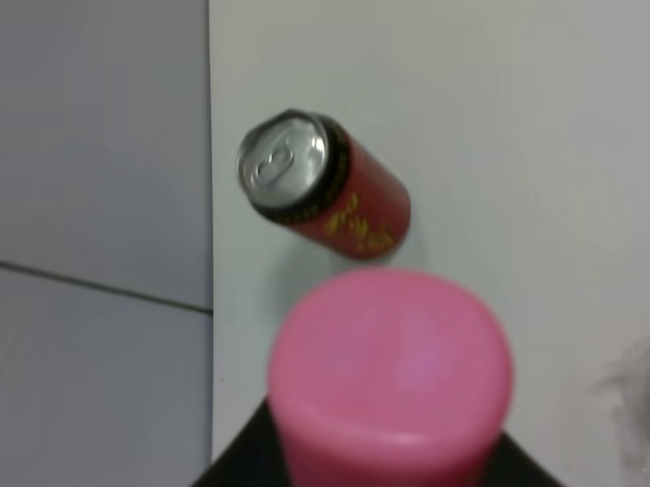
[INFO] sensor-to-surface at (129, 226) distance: 0.401 meters
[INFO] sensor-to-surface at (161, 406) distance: 0.390 meters
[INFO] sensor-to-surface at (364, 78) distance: 0.440 meters
